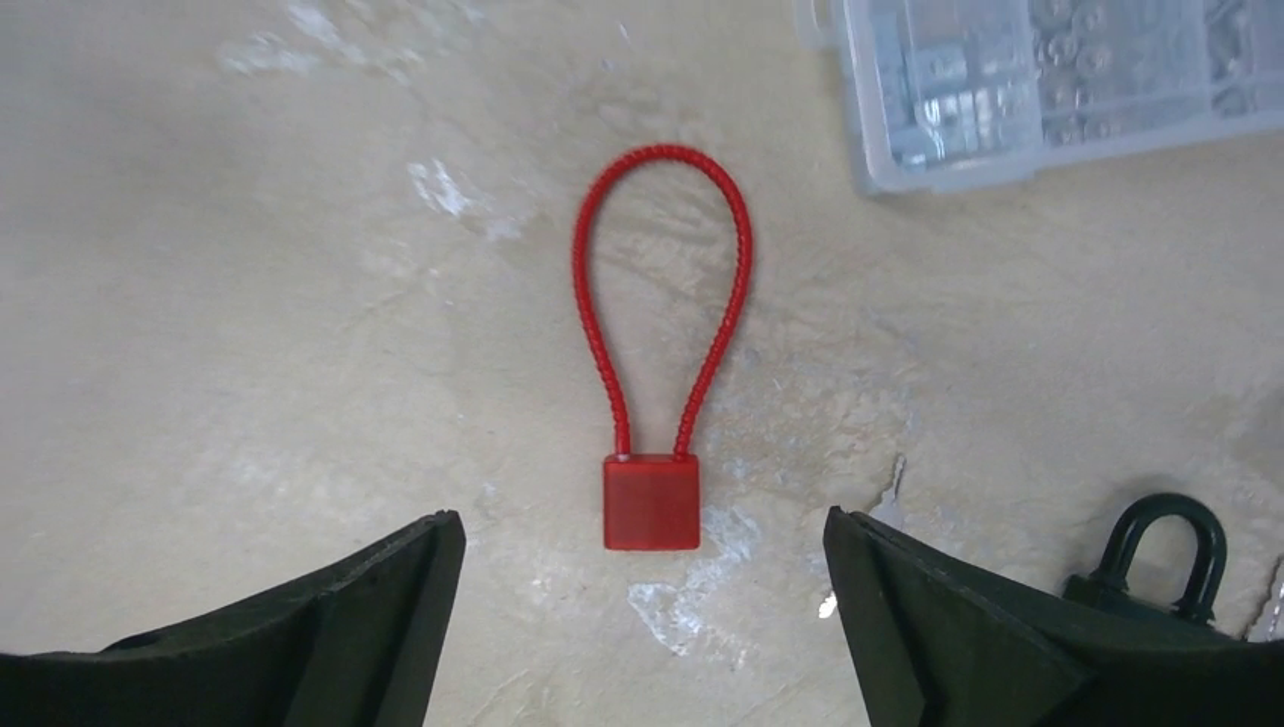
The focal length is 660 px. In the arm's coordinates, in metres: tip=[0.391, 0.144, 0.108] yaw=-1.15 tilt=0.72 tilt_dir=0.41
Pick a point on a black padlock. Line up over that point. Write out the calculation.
Black padlock: at (1098, 591)
Spot straight below the gripper: (642, 473)
Offset right in the picture ≈ 0.162 m
Offset up in the picture ≈ -0.045 m
Picture right, in the arm's axes = (cos(yaw), sin(yaw)) = (cos(-1.15), sin(-1.15)) = (0.408, -0.913)
Picture up, in the arm's axes = (-sin(yaw), cos(yaw)) = (0.913, 0.408)
Move = offset right × picture right + offset up × picture up = 0.162 × (0.408, -0.913) + (-0.045) × (0.913, 0.408) = (0.025, -0.166) m
New position = tip + move = (0.391, 0.144) + (0.025, -0.166) = (0.416, -0.022) m
Length of the move = √(0.025² + (-0.166)²) = 0.168 m
Lined up already (within 0.02 m)? 0.168 ≥ 0.02, so no
